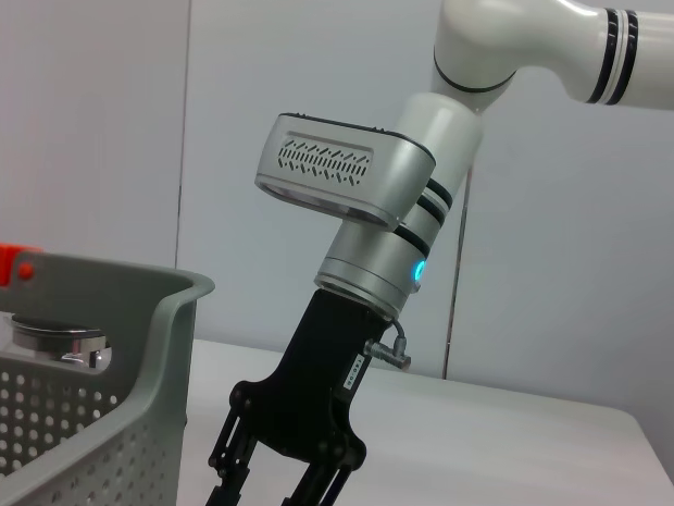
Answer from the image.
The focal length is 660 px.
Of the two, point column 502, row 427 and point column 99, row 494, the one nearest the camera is point column 99, row 494.
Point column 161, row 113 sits 84.9 cm from the camera.
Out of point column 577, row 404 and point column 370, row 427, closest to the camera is point column 370, row 427.
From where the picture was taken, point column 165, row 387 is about 28.2 cm away.
